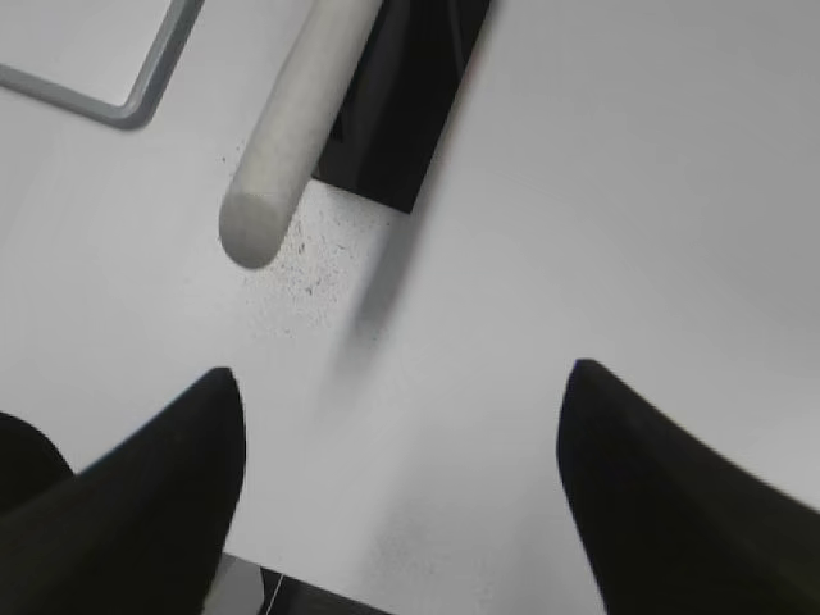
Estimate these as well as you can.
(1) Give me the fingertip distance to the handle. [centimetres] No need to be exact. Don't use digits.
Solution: nine centimetres
